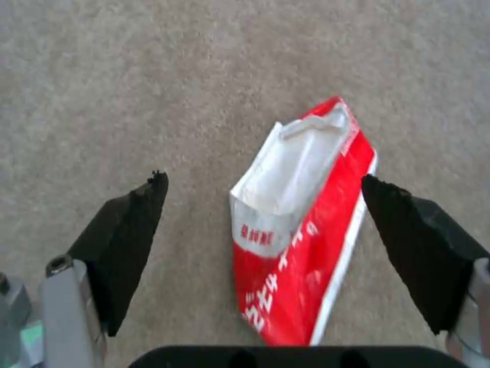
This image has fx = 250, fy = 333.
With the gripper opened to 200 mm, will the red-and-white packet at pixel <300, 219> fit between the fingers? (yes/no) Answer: Yes
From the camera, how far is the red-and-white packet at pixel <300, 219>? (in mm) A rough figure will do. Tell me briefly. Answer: Maybe 180 mm.
